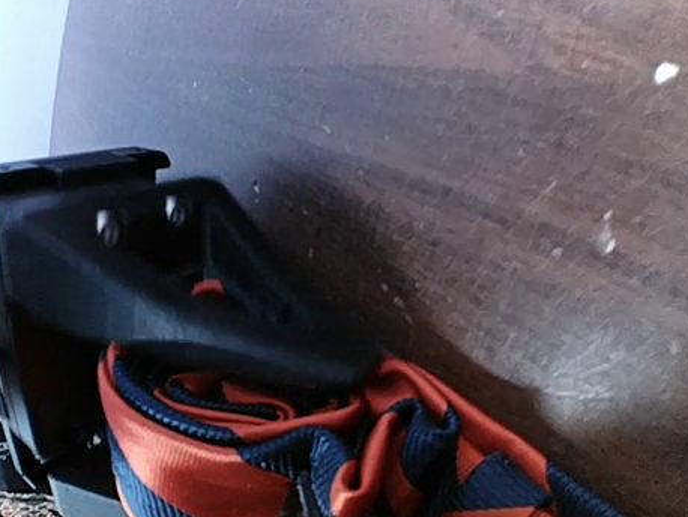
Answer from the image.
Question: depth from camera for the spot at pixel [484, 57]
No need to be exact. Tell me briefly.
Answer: It's roughly 0.08m from the lens.

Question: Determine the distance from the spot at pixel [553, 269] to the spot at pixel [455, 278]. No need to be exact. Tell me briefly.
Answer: That's roughly 0.02m.

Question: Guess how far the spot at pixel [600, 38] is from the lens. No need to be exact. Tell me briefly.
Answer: It's 0.07m away.

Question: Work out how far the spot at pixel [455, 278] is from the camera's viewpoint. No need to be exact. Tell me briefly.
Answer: I'd say 0.09m.

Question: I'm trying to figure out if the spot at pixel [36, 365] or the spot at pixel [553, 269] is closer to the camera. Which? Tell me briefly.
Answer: The spot at pixel [553, 269], by the look of it.

